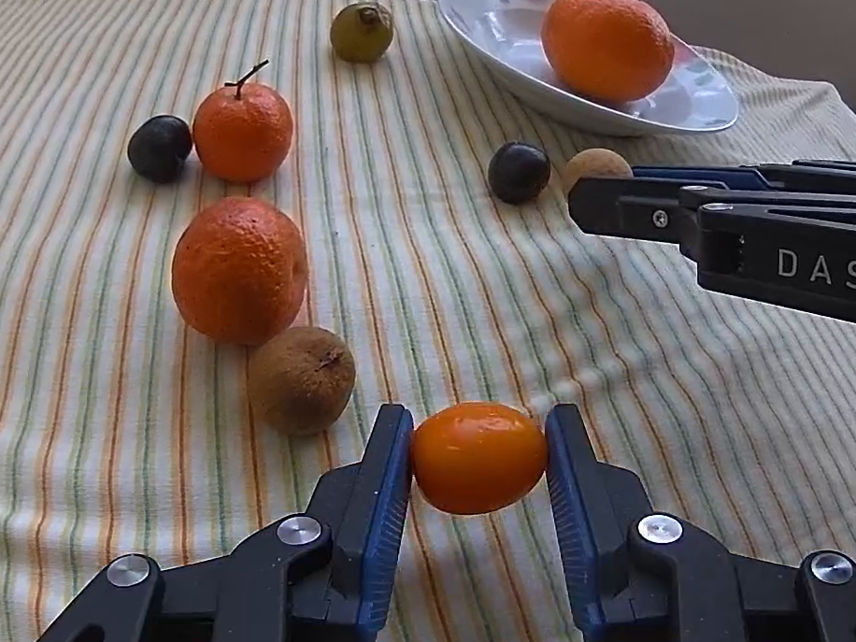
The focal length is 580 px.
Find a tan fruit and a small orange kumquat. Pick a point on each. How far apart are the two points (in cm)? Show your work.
Tan fruit: pixel (596, 167), depth ≈ 19.1 cm
Small orange kumquat: pixel (479, 459), depth ≈ 10.5 cm
Offset across the image ≈ 8.2 cm
Depth offset = 19.1 − 10.5 = 8.6 cm
Straight-line distance = √(offset across the image² + depth offset²) = √(8.2² + 8.6²) = 11.9 cm
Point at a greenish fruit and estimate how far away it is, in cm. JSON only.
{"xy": [361, 32], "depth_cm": 25.9}
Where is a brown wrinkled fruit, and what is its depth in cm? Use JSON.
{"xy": [302, 379], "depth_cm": 12.3}
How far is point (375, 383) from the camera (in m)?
0.152
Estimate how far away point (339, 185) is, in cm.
20.9
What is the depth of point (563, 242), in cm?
21.7
